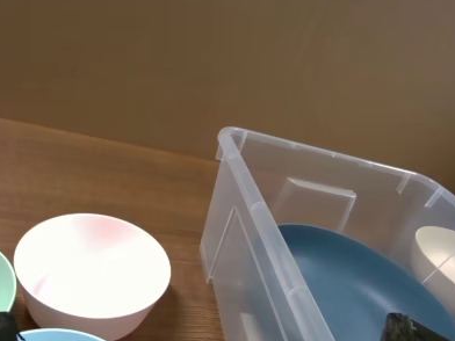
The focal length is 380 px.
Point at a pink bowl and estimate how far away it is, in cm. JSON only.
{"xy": [91, 262], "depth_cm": 34.4}
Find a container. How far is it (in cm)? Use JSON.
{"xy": [289, 181], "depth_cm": 41.9}
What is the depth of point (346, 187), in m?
0.437
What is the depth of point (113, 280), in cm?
34.0
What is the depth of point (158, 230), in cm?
43.4
